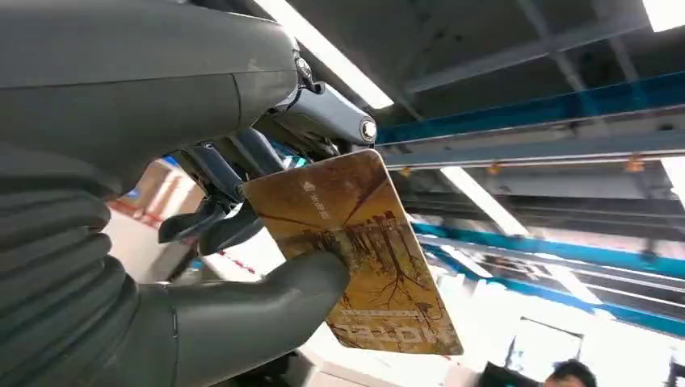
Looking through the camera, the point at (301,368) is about 44.6 cm away.
